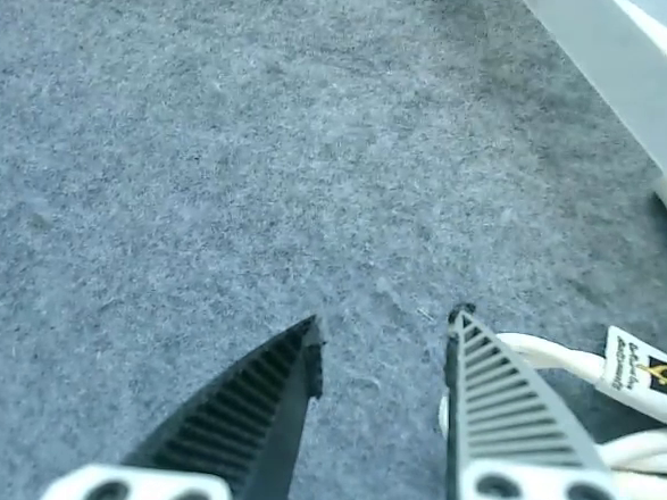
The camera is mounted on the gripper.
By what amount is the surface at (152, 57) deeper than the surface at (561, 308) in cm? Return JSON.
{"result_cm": 6.3}
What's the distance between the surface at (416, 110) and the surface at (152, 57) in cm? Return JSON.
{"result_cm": 11.9}
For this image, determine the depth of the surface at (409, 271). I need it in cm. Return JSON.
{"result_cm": 17.7}
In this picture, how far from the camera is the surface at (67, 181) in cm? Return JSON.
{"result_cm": 21.2}
